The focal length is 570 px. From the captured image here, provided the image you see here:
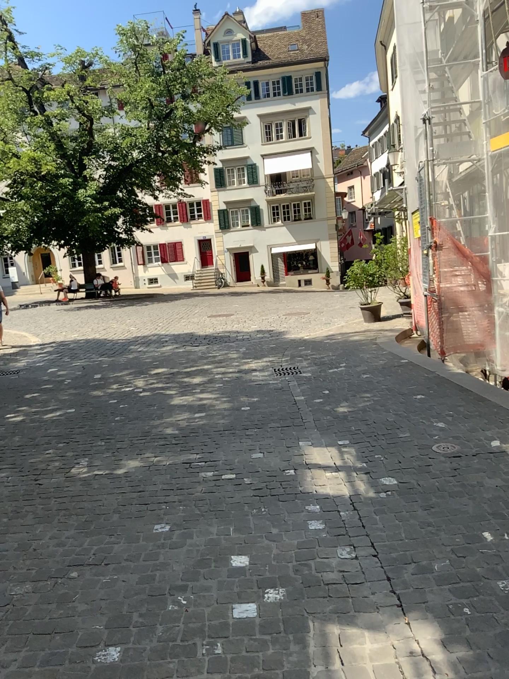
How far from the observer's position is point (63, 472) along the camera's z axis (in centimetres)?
427

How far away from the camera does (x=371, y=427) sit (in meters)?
4.76

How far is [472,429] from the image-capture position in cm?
442

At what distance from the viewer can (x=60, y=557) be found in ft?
9.84

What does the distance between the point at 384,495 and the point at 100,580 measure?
1.71m

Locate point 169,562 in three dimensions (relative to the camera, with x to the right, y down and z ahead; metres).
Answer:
(-0.43, 1.14, 2.87)

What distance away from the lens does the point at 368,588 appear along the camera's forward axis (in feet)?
8.27

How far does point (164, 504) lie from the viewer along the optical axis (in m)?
3.58

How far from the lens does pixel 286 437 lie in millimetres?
4727

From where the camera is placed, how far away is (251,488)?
3748 millimetres

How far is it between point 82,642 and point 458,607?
1540 millimetres

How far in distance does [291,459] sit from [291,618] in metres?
1.91

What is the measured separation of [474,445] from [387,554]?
5.37 feet

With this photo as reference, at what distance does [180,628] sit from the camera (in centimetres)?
233

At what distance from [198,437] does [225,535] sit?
1815 mm

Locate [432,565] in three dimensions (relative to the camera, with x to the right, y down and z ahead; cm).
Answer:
(83, 106, 265)

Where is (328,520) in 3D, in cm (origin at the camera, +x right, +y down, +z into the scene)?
(42, 104, 322)
